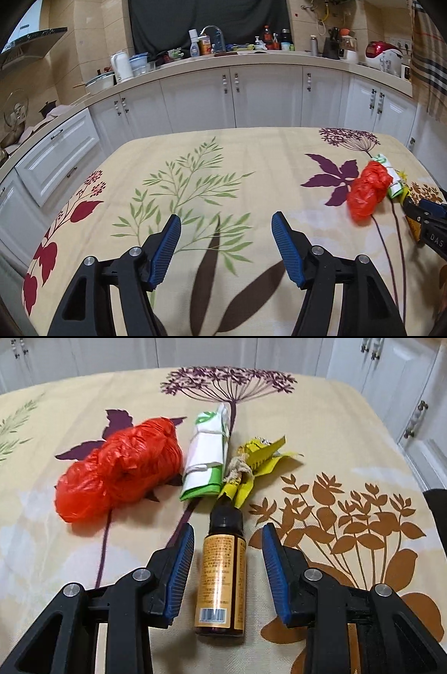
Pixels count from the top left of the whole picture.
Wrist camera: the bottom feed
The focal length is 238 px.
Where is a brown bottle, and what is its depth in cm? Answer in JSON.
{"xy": [222, 569], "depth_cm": 10.9}
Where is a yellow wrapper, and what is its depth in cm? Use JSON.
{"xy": [258, 457], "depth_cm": 16.8}
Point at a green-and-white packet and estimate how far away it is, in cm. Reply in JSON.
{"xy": [208, 457], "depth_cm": 15.2}
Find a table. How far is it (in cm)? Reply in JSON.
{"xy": [361, 414], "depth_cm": 24.4}
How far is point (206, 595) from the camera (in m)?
0.101
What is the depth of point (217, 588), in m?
0.102
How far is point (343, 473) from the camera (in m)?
0.181
